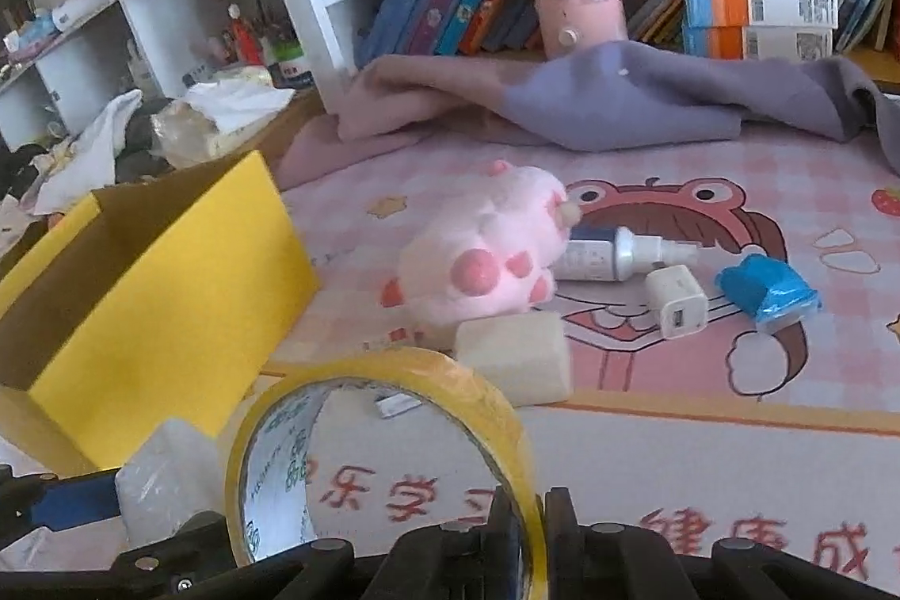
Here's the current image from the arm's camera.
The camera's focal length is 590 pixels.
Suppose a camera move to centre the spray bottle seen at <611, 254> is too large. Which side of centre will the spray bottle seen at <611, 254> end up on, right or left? Left
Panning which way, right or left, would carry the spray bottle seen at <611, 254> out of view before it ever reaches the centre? Left
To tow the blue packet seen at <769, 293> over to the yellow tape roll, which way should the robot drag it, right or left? Left
